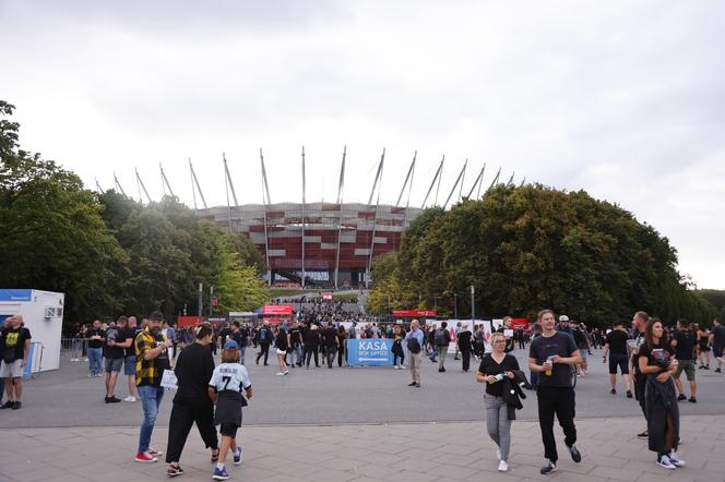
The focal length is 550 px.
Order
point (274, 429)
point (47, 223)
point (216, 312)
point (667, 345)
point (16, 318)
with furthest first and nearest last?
1. point (216, 312)
2. point (47, 223)
3. point (16, 318)
4. point (274, 429)
5. point (667, 345)

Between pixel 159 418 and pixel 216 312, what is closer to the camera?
pixel 159 418

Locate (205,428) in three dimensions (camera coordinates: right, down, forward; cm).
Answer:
(-181, 216, 632)

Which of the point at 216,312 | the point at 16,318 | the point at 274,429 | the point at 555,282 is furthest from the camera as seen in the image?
the point at 216,312

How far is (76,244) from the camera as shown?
28.6m

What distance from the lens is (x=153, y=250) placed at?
139ft

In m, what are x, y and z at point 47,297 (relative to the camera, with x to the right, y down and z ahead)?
(-10.66, 1.90, 18.52)

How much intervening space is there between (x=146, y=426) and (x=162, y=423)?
3045mm

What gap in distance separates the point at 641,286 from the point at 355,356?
32662mm

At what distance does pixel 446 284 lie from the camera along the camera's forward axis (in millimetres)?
44625

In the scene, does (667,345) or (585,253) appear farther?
(585,253)

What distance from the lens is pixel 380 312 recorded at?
229 feet

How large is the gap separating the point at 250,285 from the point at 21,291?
52.1m

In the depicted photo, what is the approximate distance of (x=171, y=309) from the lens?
4459 cm

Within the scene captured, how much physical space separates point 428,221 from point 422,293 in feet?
32.0

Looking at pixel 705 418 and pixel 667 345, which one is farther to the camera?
pixel 705 418

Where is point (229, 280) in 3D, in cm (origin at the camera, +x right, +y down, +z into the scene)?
(-1397, 420, 5762)

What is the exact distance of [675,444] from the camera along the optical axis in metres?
6.39

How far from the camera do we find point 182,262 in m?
43.6

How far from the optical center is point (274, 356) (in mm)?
27703

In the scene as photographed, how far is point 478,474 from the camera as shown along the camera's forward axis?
610 centimetres

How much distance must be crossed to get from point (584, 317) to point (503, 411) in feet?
117

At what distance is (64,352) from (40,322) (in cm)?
1144
